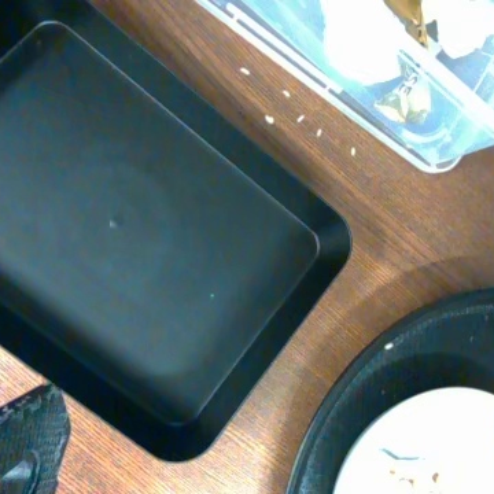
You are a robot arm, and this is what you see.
Question: tool tip to the shallow black tray seen at (63, 196), distance please
(1) 21.4 inches
(2) 10.2 inches
Answer: 2

